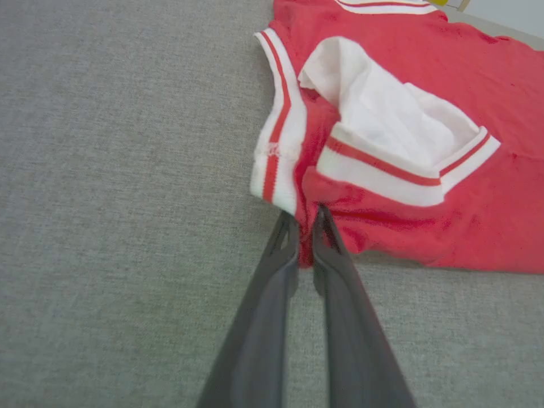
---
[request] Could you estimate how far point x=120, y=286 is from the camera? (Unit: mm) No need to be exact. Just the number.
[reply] 126
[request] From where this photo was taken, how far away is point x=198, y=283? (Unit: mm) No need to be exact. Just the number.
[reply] 128
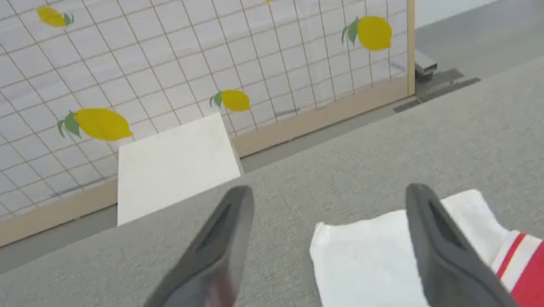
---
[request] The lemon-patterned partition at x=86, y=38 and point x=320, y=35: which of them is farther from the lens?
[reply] point x=320, y=35
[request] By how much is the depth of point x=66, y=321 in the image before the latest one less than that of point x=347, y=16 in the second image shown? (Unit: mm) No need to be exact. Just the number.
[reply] 682
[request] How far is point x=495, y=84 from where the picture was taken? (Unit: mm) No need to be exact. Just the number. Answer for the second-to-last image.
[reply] 206
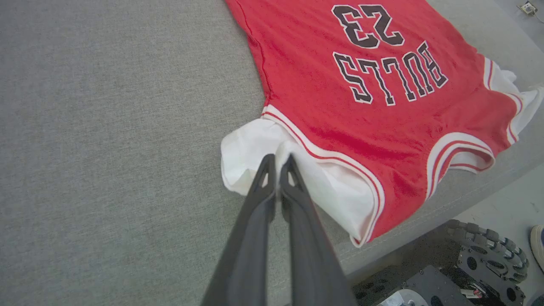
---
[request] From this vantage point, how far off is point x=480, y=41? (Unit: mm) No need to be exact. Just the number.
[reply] 321
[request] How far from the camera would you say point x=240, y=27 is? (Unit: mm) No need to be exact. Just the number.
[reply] 222
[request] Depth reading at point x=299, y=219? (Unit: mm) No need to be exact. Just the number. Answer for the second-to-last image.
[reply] 303
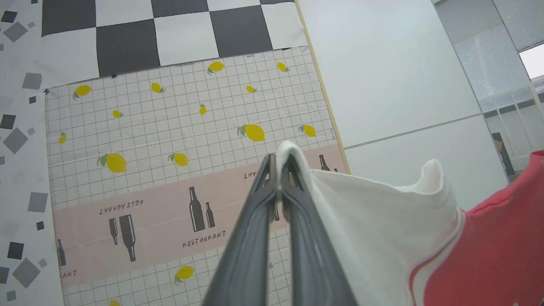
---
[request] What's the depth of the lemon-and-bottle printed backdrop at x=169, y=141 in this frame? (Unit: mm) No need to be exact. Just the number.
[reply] 896
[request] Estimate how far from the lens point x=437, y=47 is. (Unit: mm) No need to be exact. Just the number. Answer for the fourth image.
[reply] 1427
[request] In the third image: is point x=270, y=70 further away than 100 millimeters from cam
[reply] Yes
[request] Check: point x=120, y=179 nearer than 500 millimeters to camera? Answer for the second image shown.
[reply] No
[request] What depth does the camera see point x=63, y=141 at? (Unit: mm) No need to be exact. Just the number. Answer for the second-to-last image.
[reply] 157
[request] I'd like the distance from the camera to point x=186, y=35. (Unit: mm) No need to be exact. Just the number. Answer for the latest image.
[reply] 1013
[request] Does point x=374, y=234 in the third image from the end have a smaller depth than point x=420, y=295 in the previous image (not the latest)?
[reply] Yes
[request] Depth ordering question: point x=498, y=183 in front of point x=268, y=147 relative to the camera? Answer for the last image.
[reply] No
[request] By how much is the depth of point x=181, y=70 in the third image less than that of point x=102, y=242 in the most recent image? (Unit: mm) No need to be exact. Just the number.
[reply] 589
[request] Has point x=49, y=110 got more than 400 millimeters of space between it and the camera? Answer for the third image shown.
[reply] No
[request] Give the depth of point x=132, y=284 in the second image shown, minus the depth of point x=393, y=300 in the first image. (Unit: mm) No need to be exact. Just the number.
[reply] 172
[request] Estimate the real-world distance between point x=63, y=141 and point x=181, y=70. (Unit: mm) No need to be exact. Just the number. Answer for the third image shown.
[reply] 111
